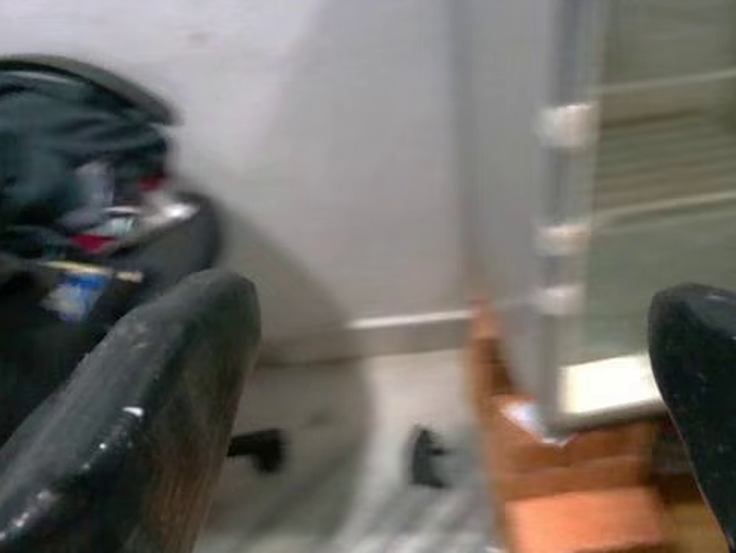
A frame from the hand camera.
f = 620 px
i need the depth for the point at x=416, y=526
Approximately 95.3 cm

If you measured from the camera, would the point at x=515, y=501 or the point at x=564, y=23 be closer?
The point at x=564, y=23

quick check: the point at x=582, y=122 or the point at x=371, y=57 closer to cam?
The point at x=582, y=122

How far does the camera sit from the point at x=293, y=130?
Approximately 101.8 cm

